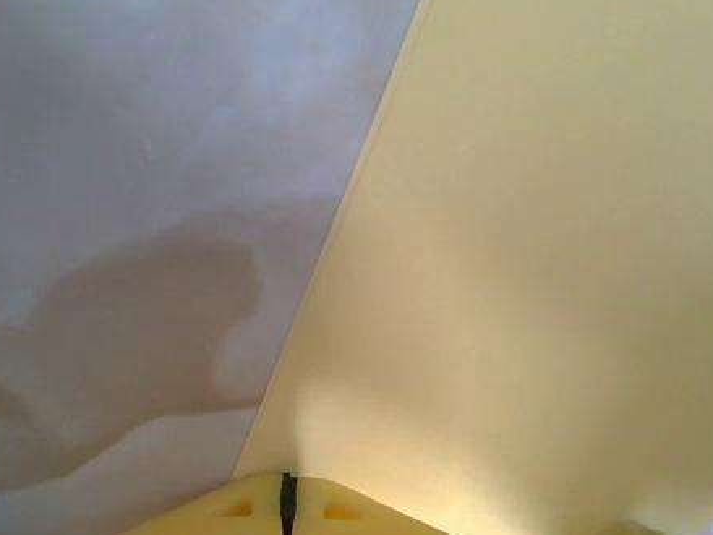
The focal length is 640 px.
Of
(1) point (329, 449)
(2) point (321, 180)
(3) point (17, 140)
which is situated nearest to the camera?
(3) point (17, 140)

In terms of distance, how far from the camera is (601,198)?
0.301 ft

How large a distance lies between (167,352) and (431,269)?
0.04m

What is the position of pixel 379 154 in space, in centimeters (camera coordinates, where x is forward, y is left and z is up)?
(7.6, -0.3, 1.3)

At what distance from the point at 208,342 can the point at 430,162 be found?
0.113 feet

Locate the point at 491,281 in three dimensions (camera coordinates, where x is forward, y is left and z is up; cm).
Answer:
(9.1, -1.8, -0.2)

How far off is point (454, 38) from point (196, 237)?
0.122 ft

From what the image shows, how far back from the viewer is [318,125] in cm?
6.9

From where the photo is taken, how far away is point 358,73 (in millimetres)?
69

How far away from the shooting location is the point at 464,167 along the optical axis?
82 mm

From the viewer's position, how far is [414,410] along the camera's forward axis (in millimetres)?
96

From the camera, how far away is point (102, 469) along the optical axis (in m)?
0.07

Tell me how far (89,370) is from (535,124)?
0.06m

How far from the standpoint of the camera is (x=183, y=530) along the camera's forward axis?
0.07m

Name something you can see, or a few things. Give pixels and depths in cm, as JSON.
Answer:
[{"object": "paper", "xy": [553, 240], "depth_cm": 9.2}]

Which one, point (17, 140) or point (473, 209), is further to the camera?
point (473, 209)

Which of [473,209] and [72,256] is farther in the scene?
[473,209]

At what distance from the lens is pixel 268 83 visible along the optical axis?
6.3 centimetres
